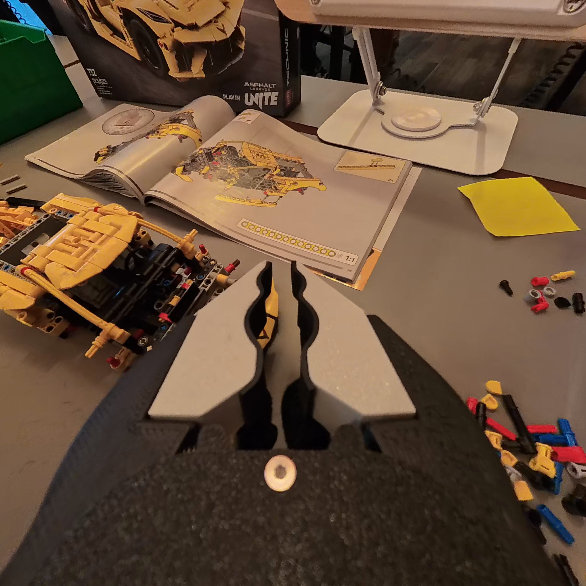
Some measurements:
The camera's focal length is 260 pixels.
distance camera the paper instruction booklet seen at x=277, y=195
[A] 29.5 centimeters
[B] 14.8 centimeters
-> [A] 29.5 centimeters
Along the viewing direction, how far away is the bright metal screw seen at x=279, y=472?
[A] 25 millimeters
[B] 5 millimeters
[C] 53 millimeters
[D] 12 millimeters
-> [C] 53 millimeters
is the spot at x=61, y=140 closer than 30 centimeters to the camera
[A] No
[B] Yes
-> [A] No
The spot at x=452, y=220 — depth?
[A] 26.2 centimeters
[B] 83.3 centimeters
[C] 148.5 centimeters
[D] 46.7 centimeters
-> [A] 26.2 centimeters
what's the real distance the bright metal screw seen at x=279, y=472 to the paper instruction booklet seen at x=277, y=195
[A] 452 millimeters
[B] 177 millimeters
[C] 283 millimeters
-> [C] 283 millimeters
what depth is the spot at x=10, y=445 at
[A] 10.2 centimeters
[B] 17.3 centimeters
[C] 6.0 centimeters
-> [B] 17.3 centimeters
